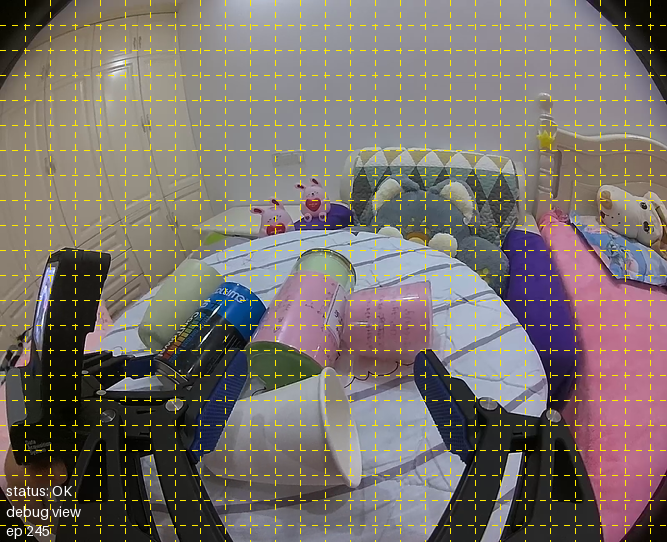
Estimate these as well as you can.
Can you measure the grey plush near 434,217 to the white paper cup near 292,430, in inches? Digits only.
31.3

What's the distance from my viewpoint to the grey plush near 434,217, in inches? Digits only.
29.9

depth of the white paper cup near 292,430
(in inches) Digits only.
4.3

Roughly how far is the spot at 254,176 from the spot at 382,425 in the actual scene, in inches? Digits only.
66.7

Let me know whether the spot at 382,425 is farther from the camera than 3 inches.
yes

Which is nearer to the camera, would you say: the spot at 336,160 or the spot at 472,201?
spot at 472,201

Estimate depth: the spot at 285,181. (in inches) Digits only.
57.0

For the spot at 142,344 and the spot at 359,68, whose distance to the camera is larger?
spot at 359,68

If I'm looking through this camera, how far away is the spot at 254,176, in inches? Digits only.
60.9

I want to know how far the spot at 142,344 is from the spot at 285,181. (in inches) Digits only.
54.1

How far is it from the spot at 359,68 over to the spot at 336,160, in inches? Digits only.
19.9

